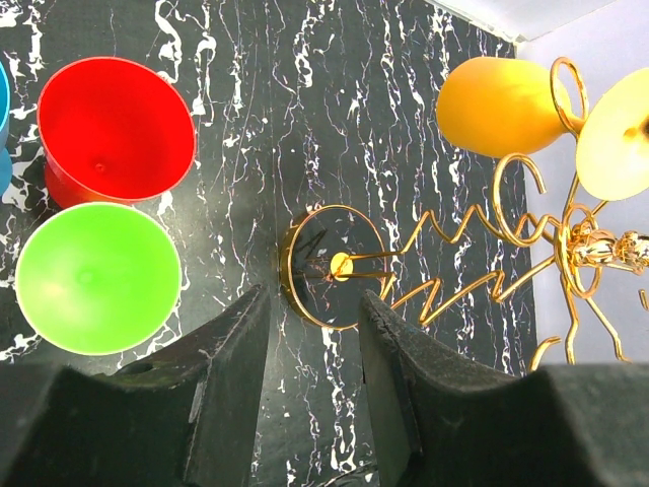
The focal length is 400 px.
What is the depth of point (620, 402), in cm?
3.1
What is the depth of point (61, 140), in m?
0.28
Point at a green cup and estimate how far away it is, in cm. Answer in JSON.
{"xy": [99, 273], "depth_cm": 30.6}
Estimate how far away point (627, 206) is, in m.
0.71
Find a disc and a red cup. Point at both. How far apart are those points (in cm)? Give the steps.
Disc: pixel (614, 137), depth ≈ 22.5 cm
Red cup: pixel (116, 126), depth ≈ 29.2 cm
Offset in the image plane ≈ 32.0 cm
Depth offset = 29.2 - 22.5 = 6.7 cm
Distance = sqrt(offset in the image plane^2 + depth offset^2) = sqrt(32.0^2 + 6.7^2) = 32.7 cm
